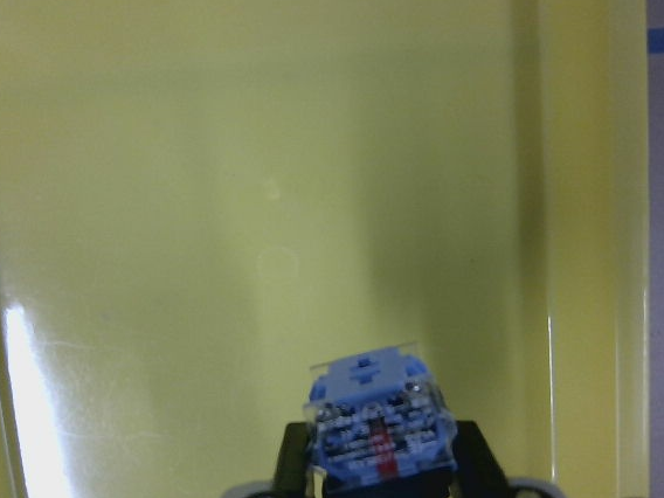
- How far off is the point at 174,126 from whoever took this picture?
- ~20.1 centimeters
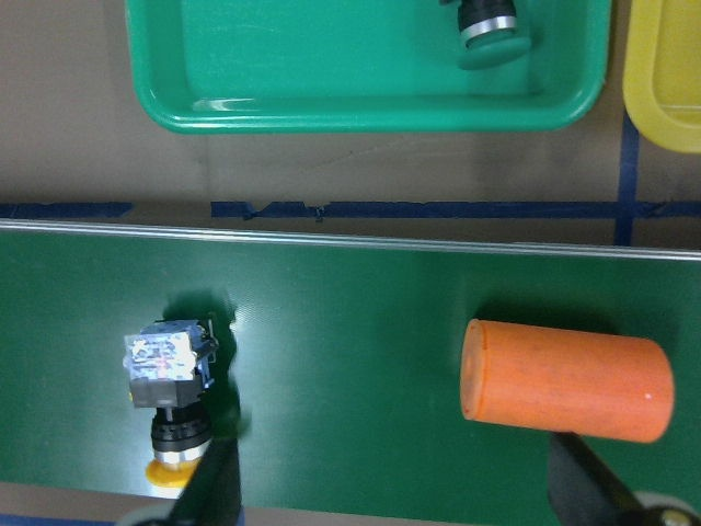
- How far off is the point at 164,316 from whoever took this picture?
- ~26.2 centimeters
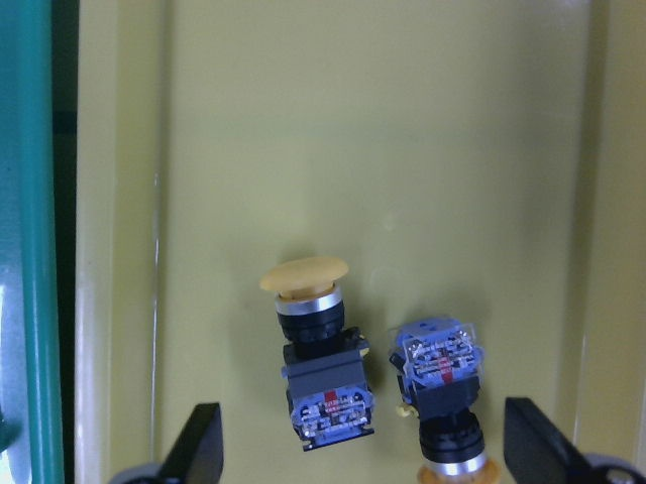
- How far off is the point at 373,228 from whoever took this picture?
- ~22.4 centimeters
